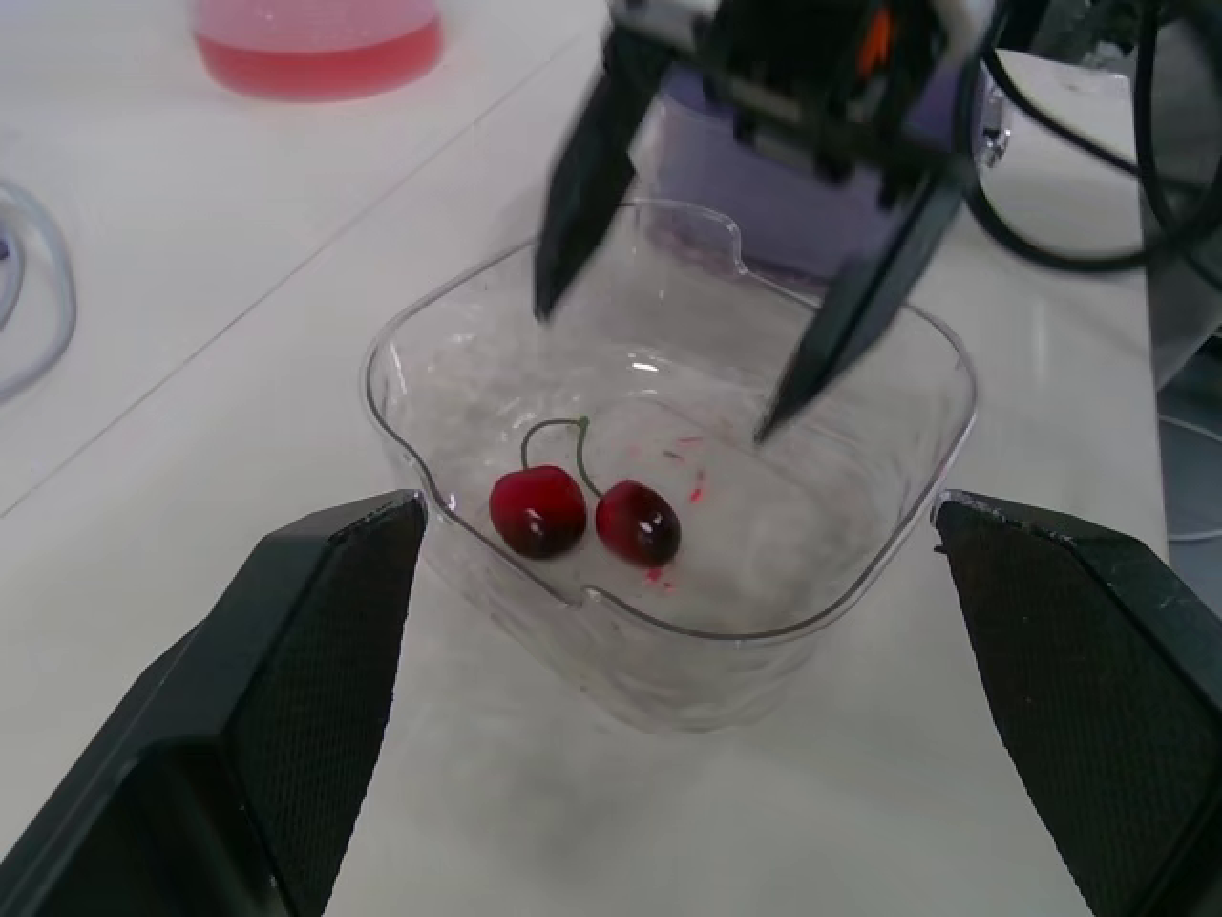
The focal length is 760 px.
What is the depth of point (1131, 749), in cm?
6.4
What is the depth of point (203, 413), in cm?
29.1
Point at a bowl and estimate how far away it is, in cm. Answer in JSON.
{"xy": [669, 342], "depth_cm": 32.1}
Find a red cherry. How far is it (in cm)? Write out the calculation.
Pixel: (638, 526)
Endpoints: (606, 493), (671, 558)
Span in pixels = √((671 - 606)² + (558 - 493)²) = 92 px
Real span ≈ 3.0 cm
Distance = focal length × real span / span in pixels = 760 × 3.0 / 92 = 24.8 cm
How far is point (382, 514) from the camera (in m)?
0.085
